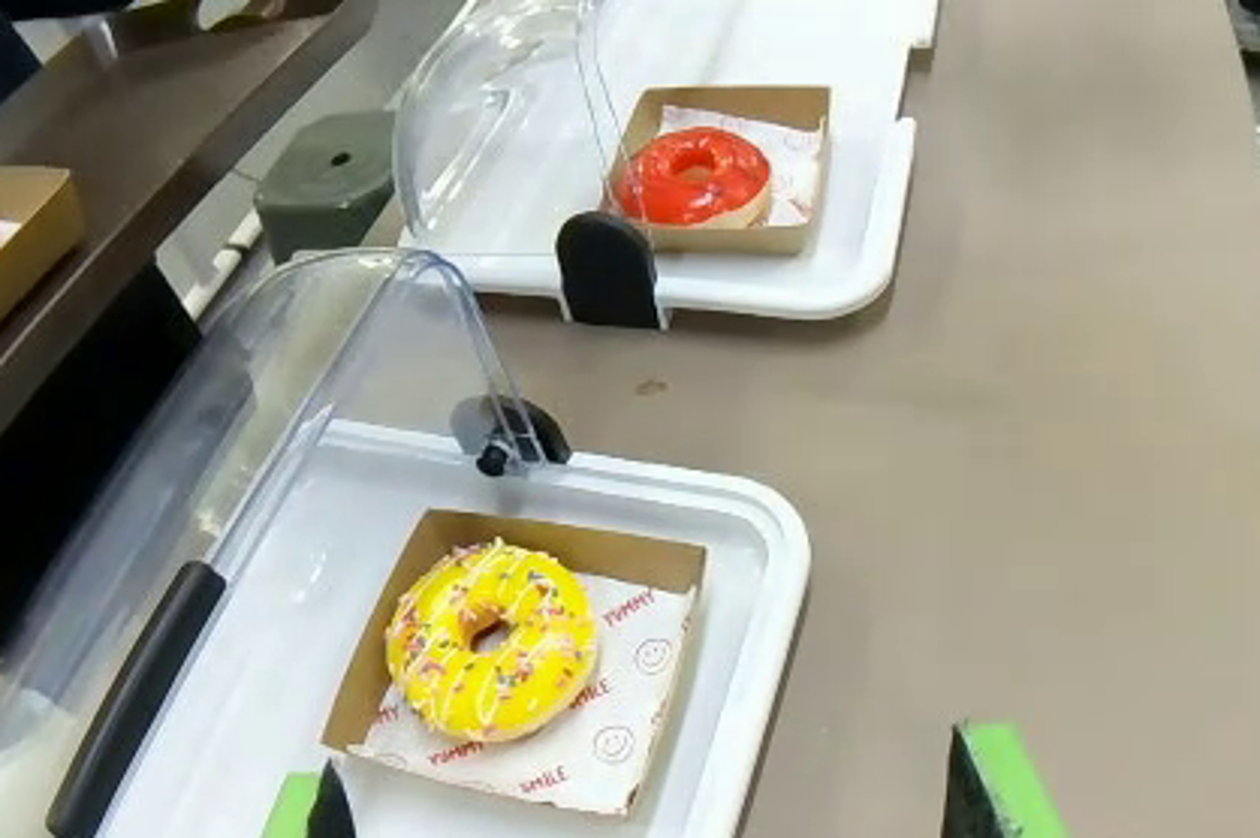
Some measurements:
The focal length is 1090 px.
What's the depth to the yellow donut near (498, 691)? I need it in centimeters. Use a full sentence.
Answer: From the lens, the yellow donut near (498, 691) is about 45.0 cm away.
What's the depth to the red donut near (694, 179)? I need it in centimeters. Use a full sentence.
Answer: From the lens, the red donut near (694, 179) is about 64.6 cm away.
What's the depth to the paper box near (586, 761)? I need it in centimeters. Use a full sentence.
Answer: From the lens, the paper box near (586, 761) is about 45.1 cm away.
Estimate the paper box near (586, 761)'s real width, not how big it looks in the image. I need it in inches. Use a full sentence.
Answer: From the image, the width of the paper box near (586, 761) is estimated at 5.6 in.
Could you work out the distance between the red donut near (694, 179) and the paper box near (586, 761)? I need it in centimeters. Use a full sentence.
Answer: In the real scene, the red donut near (694, 179) and the paper box near (586, 761) are separated by 35.7 cm, point to point.
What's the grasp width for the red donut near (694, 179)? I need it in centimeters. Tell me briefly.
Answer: For the red donut near (694, 179), the width is 8.9 cm.
